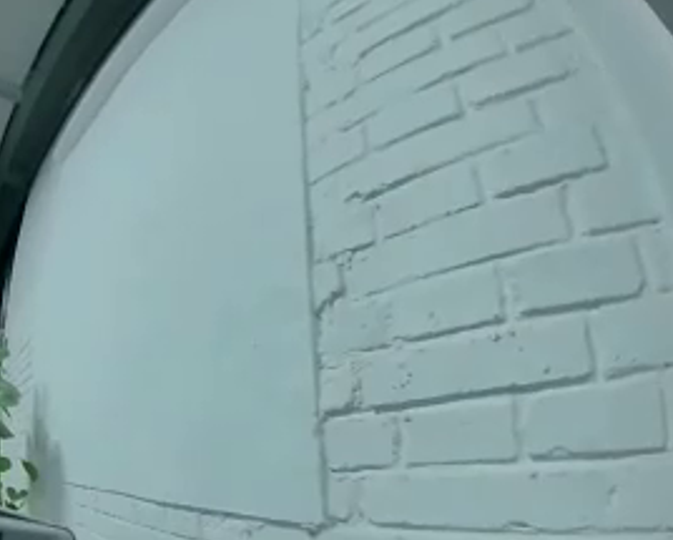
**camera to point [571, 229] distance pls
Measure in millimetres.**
321mm

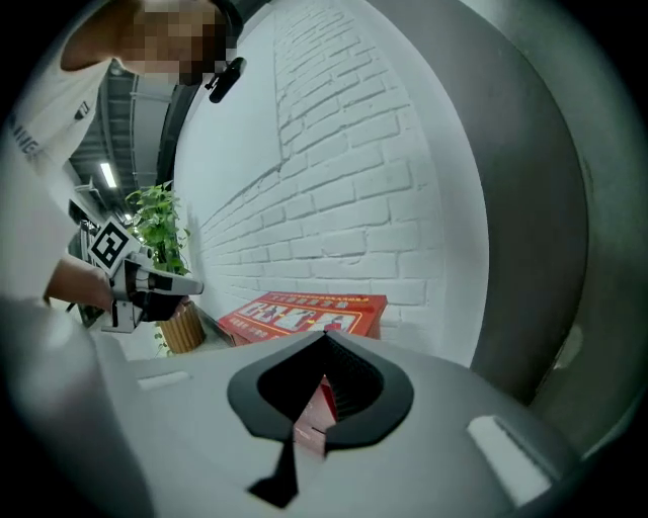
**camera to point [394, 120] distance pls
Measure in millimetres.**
242mm

